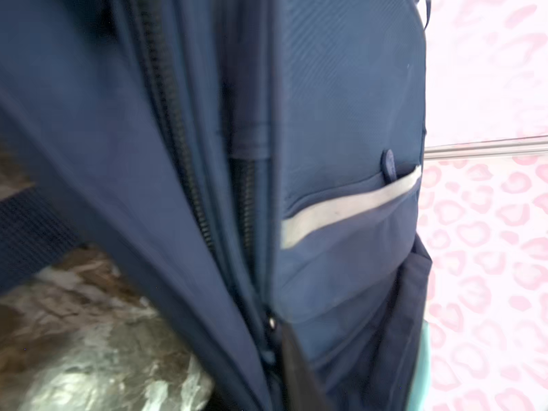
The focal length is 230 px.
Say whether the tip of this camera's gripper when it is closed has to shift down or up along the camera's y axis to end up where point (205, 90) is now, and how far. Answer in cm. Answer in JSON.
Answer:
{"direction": "up", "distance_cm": 7.8}

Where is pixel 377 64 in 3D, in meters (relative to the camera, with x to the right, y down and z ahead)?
(0.055, -0.070, 0.125)

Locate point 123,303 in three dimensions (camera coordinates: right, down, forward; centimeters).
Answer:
(-6.9, 4.2, 10.2)

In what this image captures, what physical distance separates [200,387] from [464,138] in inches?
33.79

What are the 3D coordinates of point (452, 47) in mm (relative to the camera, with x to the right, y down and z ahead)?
(346, -287, 465)

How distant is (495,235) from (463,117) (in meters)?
0.304

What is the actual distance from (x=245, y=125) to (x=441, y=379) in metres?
0.829

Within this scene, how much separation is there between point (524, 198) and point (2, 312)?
930 mm

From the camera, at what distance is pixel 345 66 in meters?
0.101

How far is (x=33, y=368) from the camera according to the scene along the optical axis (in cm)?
7.9

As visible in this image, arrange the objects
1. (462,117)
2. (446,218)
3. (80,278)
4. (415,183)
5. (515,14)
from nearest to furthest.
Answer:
(80,278) < (415,183) < (515,14) < (462,117) < (446,218)

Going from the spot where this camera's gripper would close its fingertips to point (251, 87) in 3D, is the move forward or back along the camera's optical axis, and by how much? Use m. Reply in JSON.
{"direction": "back", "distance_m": 0.034}

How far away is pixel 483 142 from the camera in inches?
26.99

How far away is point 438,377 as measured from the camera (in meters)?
0.618

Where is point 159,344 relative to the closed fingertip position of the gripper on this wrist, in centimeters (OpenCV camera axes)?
(-5.4, 1.7, 2.2)

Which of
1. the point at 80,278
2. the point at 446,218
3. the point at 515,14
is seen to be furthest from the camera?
the point at 446,218

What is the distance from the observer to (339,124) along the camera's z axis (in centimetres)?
11.1

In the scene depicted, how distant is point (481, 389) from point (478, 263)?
10.96 inches

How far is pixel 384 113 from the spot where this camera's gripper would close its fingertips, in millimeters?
137

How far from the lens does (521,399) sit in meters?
0.539

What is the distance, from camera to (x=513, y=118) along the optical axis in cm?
59.2

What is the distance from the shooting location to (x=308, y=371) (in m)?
0.068

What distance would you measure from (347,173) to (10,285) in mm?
145

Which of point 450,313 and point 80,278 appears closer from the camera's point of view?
point 80,278

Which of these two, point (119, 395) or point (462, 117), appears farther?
point (462, 117)

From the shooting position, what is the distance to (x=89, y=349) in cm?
9.2

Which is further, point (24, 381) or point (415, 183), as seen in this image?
point (415, 183)
